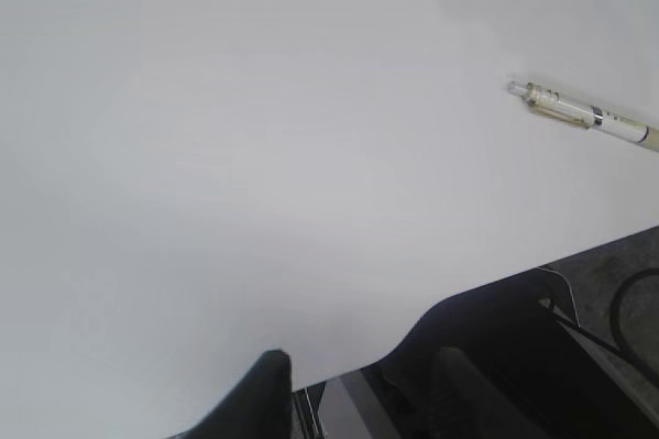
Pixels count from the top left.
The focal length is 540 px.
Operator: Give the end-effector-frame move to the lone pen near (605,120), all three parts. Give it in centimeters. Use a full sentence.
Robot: Relative to the gripper's fingertips, the lone pen near (605,120) is positioned 15.6 centimetres right, 2.3 centimetres up and 25.0 centimetres forward.
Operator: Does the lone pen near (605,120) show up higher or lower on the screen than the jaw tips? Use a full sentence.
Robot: In the picture, the lone pen near (605,120) appears higher than the jaw tips.
